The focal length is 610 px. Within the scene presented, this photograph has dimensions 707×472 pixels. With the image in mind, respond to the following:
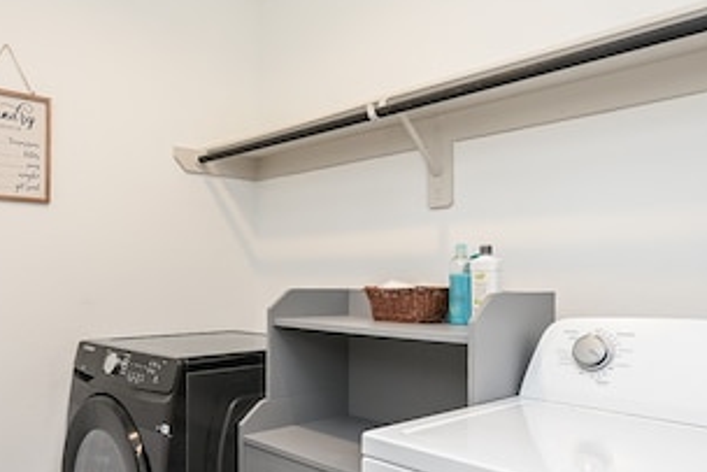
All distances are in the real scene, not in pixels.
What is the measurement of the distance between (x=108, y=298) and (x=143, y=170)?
1.63ft

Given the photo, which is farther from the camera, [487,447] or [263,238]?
[263,238]

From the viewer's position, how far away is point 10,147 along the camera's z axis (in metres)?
1.88

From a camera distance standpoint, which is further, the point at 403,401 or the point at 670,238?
the point at 403,401

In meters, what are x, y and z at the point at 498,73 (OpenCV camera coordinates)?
(0.34, -0.39, 1.60)

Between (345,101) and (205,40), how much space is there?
0.66m

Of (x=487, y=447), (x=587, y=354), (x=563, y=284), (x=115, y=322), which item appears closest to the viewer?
(x=487, y=447)

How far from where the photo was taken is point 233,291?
252 centimetres

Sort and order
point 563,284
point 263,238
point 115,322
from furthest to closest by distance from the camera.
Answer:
point 263,238, point 115,322, point 563,284

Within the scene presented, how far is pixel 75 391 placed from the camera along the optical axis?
1.93m

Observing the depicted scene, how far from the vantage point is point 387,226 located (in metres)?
2.14

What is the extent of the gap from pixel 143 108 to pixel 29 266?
0.73 metres

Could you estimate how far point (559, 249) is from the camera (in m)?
1.75

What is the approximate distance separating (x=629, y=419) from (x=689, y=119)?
2.42 feet

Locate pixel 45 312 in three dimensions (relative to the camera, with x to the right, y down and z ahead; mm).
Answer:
(-1044, 261, 1943)

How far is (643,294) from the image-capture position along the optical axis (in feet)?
5.24

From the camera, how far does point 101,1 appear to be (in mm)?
2174

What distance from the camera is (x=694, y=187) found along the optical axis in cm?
155

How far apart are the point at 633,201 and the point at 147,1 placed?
1814 mm

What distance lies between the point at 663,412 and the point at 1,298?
184cm

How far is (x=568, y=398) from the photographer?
1.36 meters

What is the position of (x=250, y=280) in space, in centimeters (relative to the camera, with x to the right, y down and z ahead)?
(-46, 20, 260)

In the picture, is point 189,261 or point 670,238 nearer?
point 670,238
